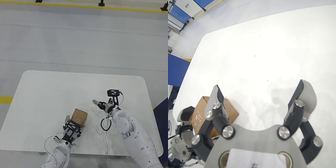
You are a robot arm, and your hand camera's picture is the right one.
Prompt: Compute the depth of pixel 196,38 in camera coordinates. [inches]
Response: 107.3 inches from the camera.

Prompt: Along the viewing direction, how far away is the carton at 199,114 in inches?
Response: It's about 7.8 inches away.

Prompt: Say whether pixel 283,112 sits closer to the lens than pixel 251,47 does.
Response: yes

Prompt: From where this photo was taken, how far away is pixel 329,72 in inches?
Response: I'd say 5.9 inches.

Prompt: Straight-line distance, pixel 329,72 to the carton at 199,114 in inches?
Response: About 12.7 inches.

